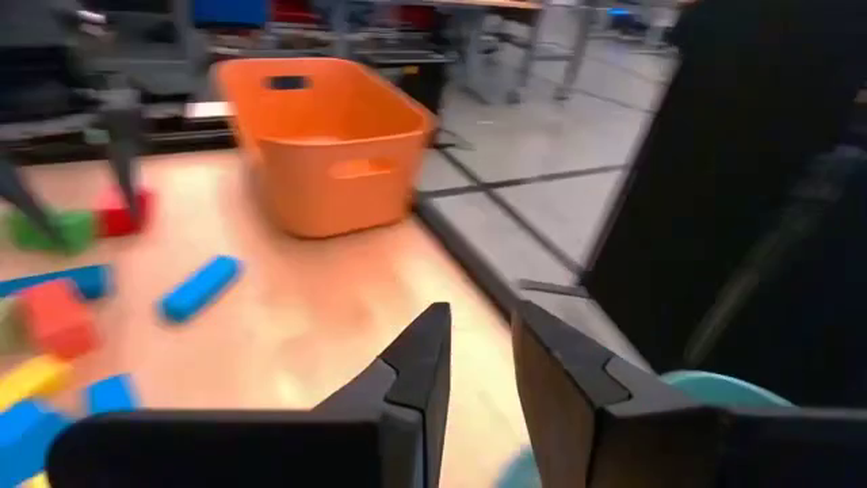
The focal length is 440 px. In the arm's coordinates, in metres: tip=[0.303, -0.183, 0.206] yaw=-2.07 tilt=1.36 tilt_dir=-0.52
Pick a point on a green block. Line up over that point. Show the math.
Green block: pixel (14, 334)
Where the gripper would land: below the image
Error right in the image: about -0.306 m
Error up in the image: about 0.154 m
Image right, in the arm's axes = (cos(yaw), sin(yaw)) = (cos(-2.07), sin(-2.07)) = (-0.479, -0.878)
Image up, in the arm's axes = (-sin(yaw), cos(yaw)) = (0.878, -0.479)
Move = error right * image right + error up * image up = -0.306 * (-0.479, -0.878) + 0.154 * (0.878, -0.479) = (0.282, 0.195) m
Goal = tip + move = (0.303, -0.183) + (0.282, 0.195) = (0.585, 0.012) m
Length of the move = sqrt(0.282^2 + 0.195^2) = 0.343 m
Lined up before moving (within 0.02 m)? 0.343 >= 0.02, so no
